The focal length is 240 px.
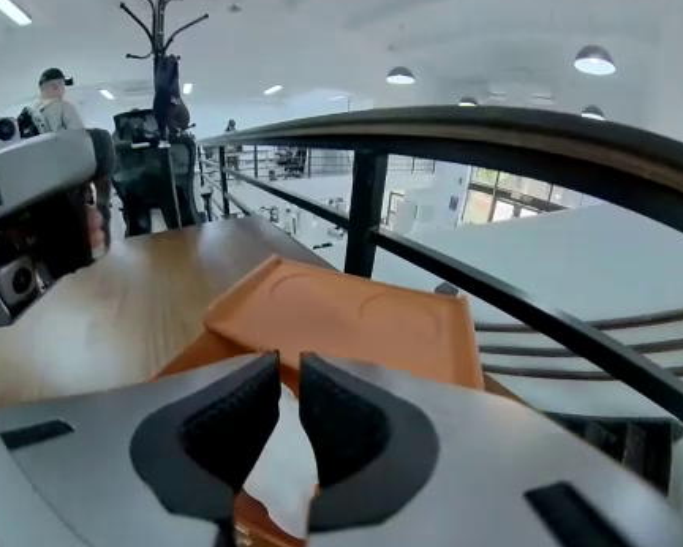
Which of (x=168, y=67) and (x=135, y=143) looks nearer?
(x=168, y=67)

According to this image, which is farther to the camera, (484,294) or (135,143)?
(135,143)

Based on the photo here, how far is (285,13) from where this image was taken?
3.056 meters

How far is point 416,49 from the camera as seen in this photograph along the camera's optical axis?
15.082 feet

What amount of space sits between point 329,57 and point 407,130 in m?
6.396

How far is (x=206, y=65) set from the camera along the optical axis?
3.376m

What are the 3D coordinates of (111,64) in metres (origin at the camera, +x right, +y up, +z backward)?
(-4.319, 4.046, -2.147)

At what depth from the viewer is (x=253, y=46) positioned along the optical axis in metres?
3.463

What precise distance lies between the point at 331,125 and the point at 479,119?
29.3 cm

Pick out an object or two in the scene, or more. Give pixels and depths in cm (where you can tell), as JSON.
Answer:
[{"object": "orange box", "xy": [356, 318]}, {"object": "black railing", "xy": [520, 136]}, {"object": "coat stand", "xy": [158, 45], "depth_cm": 53.6}]

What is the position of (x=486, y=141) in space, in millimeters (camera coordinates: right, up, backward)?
(179, 146, -247)

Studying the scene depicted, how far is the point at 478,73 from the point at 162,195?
8.442m

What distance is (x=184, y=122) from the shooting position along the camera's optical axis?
2.545ft

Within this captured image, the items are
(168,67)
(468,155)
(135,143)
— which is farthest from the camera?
(135,143)

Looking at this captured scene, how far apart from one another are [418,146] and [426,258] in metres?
0.177

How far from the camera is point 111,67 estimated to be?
2.197 meters

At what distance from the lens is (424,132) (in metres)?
0.301

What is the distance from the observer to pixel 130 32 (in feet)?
6.221
